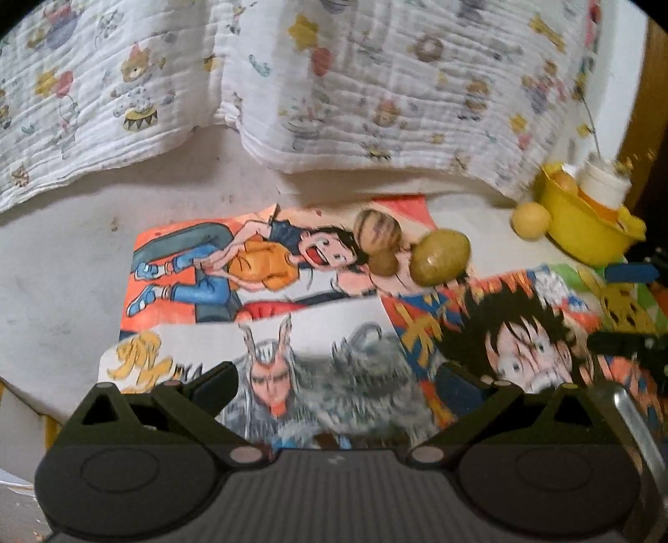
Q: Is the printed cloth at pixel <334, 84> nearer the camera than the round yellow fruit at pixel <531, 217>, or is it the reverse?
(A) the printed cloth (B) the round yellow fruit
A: A
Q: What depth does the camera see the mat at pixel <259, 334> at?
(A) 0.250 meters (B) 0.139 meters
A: A
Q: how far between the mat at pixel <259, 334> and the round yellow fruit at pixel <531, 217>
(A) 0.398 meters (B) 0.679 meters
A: A
